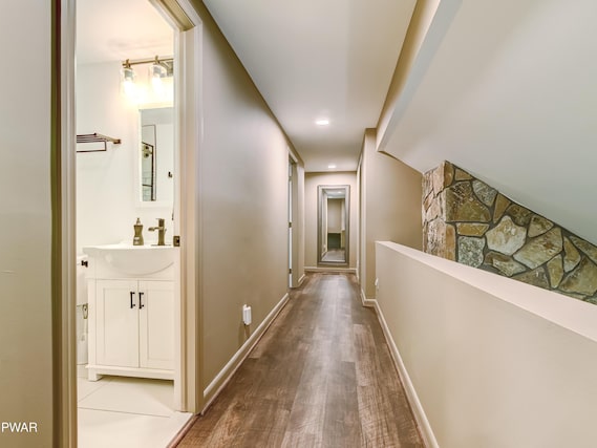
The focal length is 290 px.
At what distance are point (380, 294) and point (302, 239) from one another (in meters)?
2.80

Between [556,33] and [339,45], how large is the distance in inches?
53.0

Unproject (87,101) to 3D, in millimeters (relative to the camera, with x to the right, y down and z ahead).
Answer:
(-1799, -1044, 2462)

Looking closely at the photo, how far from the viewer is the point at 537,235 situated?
2366mm

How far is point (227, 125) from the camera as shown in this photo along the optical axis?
82.5 inches

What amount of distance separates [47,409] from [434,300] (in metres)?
1.48

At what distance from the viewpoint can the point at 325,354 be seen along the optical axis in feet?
8.25

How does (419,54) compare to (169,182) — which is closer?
(419,54)

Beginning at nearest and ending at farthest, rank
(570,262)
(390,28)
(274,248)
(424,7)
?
(424,7) → (390,28) → (570,262) → (274,248)

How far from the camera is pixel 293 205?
522 centimetres

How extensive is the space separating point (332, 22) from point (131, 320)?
2.37 m

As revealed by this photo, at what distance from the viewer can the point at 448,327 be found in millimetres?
1203

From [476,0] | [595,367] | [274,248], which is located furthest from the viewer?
[274,248]

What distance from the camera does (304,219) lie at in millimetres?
6909

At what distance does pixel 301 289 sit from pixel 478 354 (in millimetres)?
4336

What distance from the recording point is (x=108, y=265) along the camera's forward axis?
6.57ft

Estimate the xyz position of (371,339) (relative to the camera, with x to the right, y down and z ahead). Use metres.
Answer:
(0.72, 1.13, 2.87)

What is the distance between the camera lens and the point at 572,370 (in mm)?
544

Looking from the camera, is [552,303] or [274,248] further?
[274,248]

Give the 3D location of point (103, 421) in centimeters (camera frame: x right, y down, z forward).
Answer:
(-108, 109, 160)

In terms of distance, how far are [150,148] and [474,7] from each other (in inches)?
93.6

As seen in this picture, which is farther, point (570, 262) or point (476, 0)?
point (570, 262)

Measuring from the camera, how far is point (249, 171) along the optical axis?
101 inches
